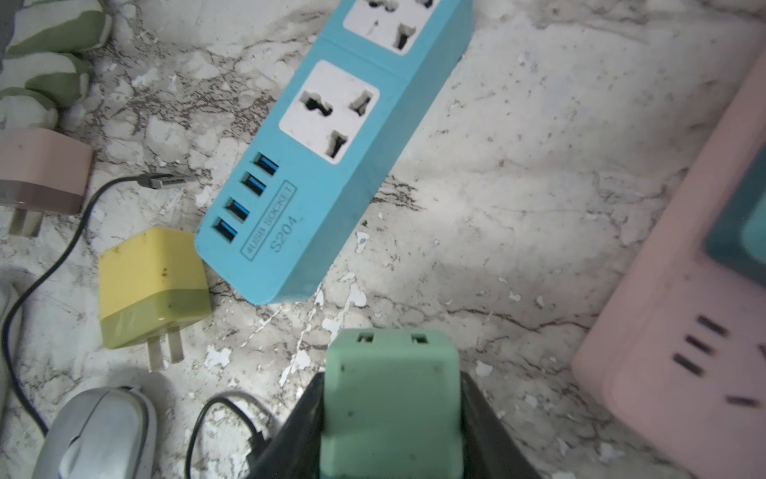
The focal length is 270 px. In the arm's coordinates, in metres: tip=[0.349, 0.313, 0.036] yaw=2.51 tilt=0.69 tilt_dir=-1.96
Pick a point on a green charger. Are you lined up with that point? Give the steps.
Green charger: at (391, 418)
Spot straight below the gripper: (386, 390)
Gap right in the image: about 0.006 m
Gap up in the image: about 0.000 m
Image right, in the arm's axes = (cos(yaw), sin(yaw)) = (cos(2.51), sin(2.51)) = (-0.807, 0.590)
Image up, in the arm's axes = (-sin(yaw), cos(yaw)) = (-0.590, -0.807)
Move = gap right * image right + gap up * image up = 0.006 * (-0.807, 0.590) + 0.000 * (-0.590, -0.807) = (-0.005, 0.004) m
Goal = tip + move = (0.349, 0.313) + (-0.005, 0.004) = (0.344, 0.317) m
Length of the move = sqrt((-0.005)^2 + 0.004^2) = 0.006 m
Lined up (within 0.02 m)? 0.006 < 0.02, so yes
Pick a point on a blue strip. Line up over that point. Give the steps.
Blue strip: at (332, 166)
Spot straight below the gripper: (386, 390)
Gap right in the image: about -0.021 m
Gap up in the image: about 0.078 m
Image right, in the arm's axes = (cos(yaw), sin(yaw)) = (cos(2.51), sin(2.51)) = (-0.807, 0.590)
Image up, in the arm's axes = (-sin(yaw), cos(yaw)) = (-0.590, -0.807)
Move = gap right * image right + gap up * image up = -0.021 * (-0.807, 0.590) + 0.078 * (-0.590, -0.807) = (-0.029, -0.075) m
Goal = tip + move = (0.349, 0.313) + (-0.029, -0.075) = (0.320, 0.238) m
Length of the move = sqrt((-0.029)^2 + (-0.075)^2) = 0.080 m
Lined up before the move (within 0.02 m)? 0.080 >= 0.02, so no
